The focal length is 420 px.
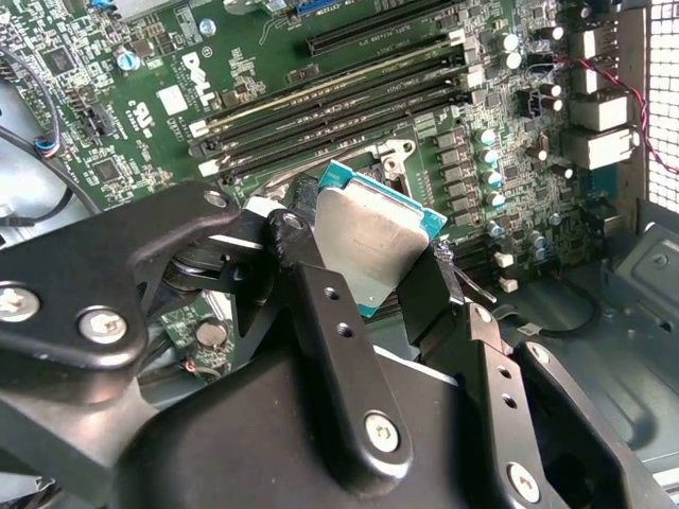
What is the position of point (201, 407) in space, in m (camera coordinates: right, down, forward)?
(-0.020, 0.023, 0.062)

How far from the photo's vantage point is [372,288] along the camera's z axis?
0.15 metres

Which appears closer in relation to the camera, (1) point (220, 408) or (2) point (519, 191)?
(1) point (220, 408)

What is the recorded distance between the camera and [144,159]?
238 millimetres

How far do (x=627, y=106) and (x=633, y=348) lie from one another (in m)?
0.13

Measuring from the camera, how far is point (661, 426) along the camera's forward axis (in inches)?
7.28

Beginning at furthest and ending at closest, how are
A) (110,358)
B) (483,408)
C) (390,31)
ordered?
(390,31) → (483,408) → (110,358)

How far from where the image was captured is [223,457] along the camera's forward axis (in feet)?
0.19

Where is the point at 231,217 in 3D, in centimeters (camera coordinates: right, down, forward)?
(-2.6, -0.9, 10.5)

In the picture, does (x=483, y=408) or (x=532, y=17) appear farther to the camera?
(x=532, y=17)

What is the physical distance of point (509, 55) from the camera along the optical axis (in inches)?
8.79

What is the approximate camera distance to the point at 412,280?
0.14m

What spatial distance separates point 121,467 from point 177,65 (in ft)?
0.70

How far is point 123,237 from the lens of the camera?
0.08 metres

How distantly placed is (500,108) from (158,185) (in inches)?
8.01

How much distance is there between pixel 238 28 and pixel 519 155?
0.575ft

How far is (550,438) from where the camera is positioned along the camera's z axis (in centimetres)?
9.7
